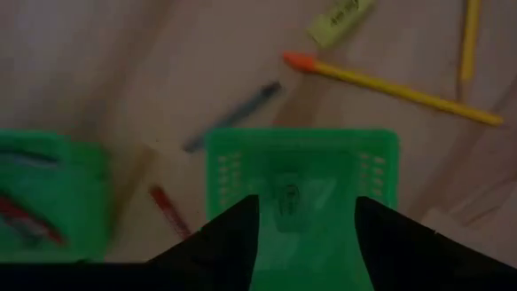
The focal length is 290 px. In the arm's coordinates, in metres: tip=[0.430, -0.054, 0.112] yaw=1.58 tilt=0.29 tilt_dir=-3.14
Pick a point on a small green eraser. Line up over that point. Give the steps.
Small green eraser: at (332, 25)
Where the gripper would land: (299, 178)
Error right in the picture ≈ 0.023 m
Error up in the picture ≈ 0.113 m
Picture right, in the arm's axes = (cos(yaw), sin(yaw)) = (cos(1.58), sin(1.58)) = (-0.009, 1.000)
Picture up, in the arm's axes = (-sin(yaw), cos(yaw)) = (-1.000, -0.009)
Move = error right * picture right + error up * picture up = 0.023 * (-0.009, 1.000) + 0.113 * (-1.000, -0.009) = (-0.113, 0.022) m
Target = tip + move = (0.430, -0.054) + (-0.113, 0.022) = (0.317, -0.032) m
Distance to move = sqrt((-0.113)^2 + 0.022^2) = 0.115 m
Lined up before moving (within 0.02 m)? 0.115 >= 0.02, so no
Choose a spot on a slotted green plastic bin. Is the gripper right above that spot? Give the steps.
Slotted green plastic bin: at (308, 169)
Where the gripper would land: (299, 178)
Error right in the picture ≈ 0.007 m
Error up in the picture ≈ 0.008 m
Picture right, in the arm's axes = (cos(yaw), sin(yaw)) = (cos(1.58), sin(1.58)) = (-0.009, 1.000)
Picture up, in the arm's axes = (-sin(yaw), cos(yaw)) = (-1.000, -0.009)
Move = error right * picture right + error up * picture up = 0.007 * (-0.009, 1.000) + 0.008 * (-1.000, -0.009) = (-0.008, 0.007) m
Target = tip + move = (0.430, -0.054) + (-0.008, 0.007) = (0.422, -0.047) m
Distance to move = sqrt((-0.008)^2 + 0.007^2) = 0.011 m
Lined up (within 0.02 m)? 0.011 < 0.02, so yes
